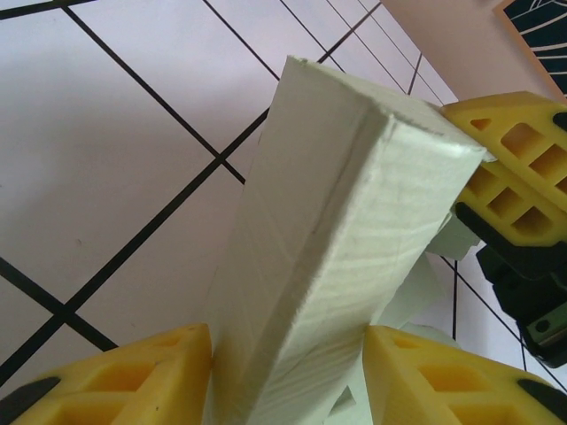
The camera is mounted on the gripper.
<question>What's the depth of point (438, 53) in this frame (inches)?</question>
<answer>Estimated at 22.7 in.</answer>
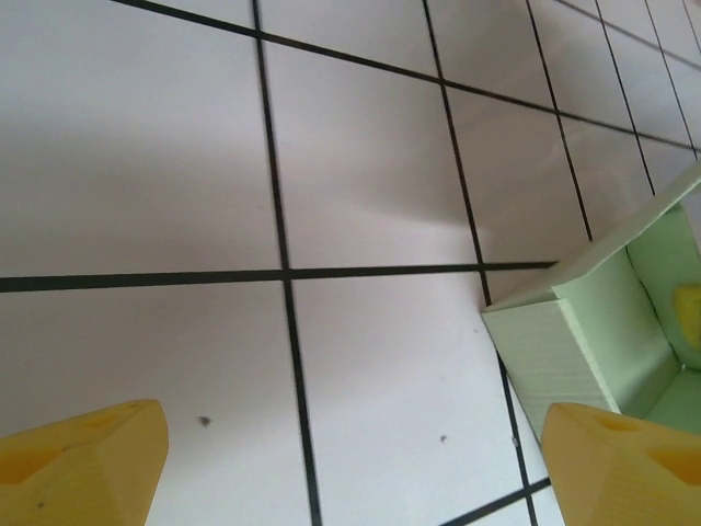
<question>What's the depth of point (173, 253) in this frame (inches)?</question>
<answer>Estimated at 5.4 in.</answer>
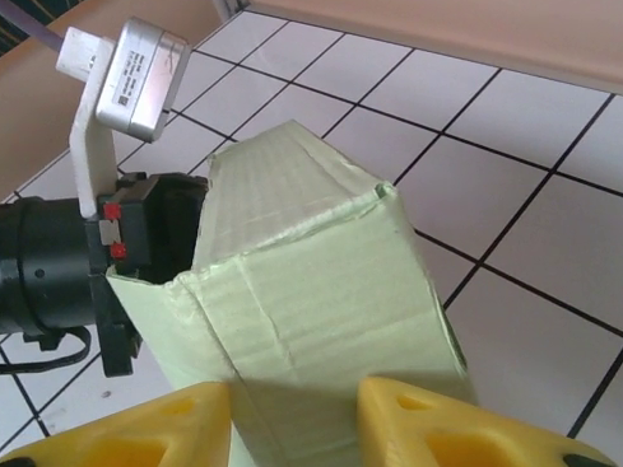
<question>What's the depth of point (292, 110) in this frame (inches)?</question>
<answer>Estimated at 21.1 in.</answer>
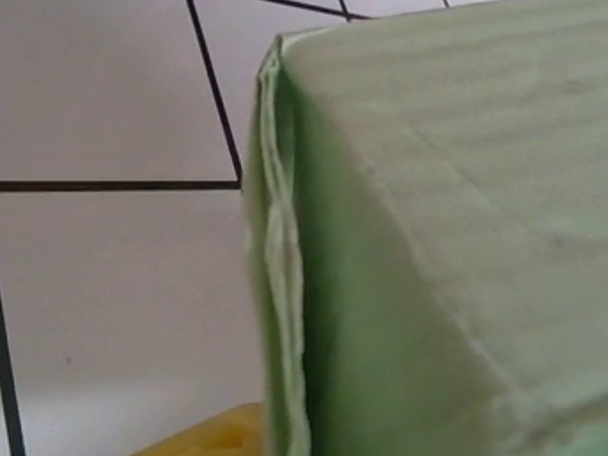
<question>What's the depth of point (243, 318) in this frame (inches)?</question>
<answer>Estimated at 9.8 in.</answer>
